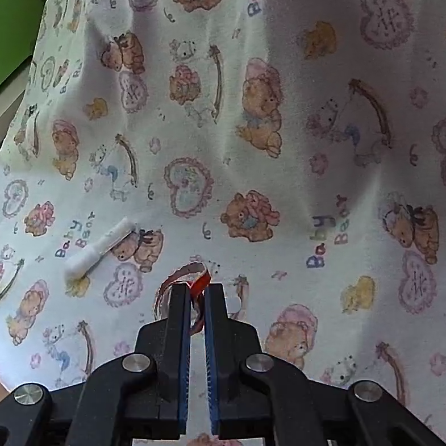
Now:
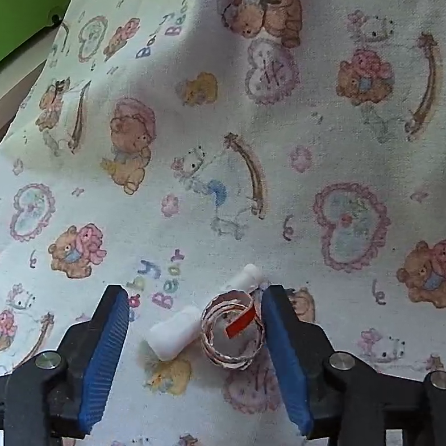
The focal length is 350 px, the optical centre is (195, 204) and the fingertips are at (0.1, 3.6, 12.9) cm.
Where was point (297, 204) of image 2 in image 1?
[154, 175]
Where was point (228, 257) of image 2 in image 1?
[118, 213]
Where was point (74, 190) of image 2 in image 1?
[39, 181]
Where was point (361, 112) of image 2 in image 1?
[185, 108]
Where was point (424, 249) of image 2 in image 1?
[240, 198]
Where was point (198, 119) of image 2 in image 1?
[100, 127]
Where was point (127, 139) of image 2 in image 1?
[63, 145]
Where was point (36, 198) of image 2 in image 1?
[18, 189]
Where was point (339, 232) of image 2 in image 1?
[180, 191]
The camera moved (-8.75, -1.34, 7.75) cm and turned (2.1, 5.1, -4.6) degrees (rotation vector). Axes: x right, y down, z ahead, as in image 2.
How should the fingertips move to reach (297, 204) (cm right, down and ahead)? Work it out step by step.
Same point in image 1: (154, 175)
Lens distortion: small
Without the rotation = (154, 175) rotated by (-2.1, -5.1, 4.6) degrees = (124, 183)
Disparity in x = 124 - 297 = -173 px
Pixels from centre = 124 - 195 = -71 px
Depth = (focal length * move right - pixels from centre * move ahead) / disparity = (350 * (-8.75) - (-71) * 7.75) / (-173) = (-3062.5 - (-550.25)) / (-173) = -2512.25 / (-173) = 14.5 cm
Right of the camera: about 4.4 cm
Down from the camera: about 0.0 cm
From the fingertips = (right, down, depth) - fingertips = (4.4, 0.0, 14.5) - (0.1, 3.6, 12.9) = (4.3, -3.6, 1.6) cm
Between the fingers? no
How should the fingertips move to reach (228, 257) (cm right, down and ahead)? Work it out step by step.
Same point in image 1: (118, 213)
Lens distortion: small
Without the rotation = (118, 213) rotated by (-2.1, -5.1, 4.6) degrees = (83, 219)
Disparity in x = 83 - 228 = -145 px
Pixels from centre = 83 - 195 = -112 px
Depth = (focal length * move right - pixels from centre * move ahead) / disparity = (350 * (-8.75) - (-112) * 7.75) / (-145) = (-3062.5 - (-868)) / (-145) = -2194.5 / (-145) = 15.1 cm
Right of the camera = (x - centre x) * depth / focal length = (228 - 195) * 15.1 / 350 = 1.4 cm
Down from the camera = (y - centre y) * depth / focal length = (257 - 204) * 15.1 / 350 = 2.3 cm
From the fingertips = (right, down, depth) - fingertips = (1.4, 2.3, 15.1) - (0.1, 3.6, 12.9) = (1.3, -1.3, 2.2) cm
Between the fingers? no
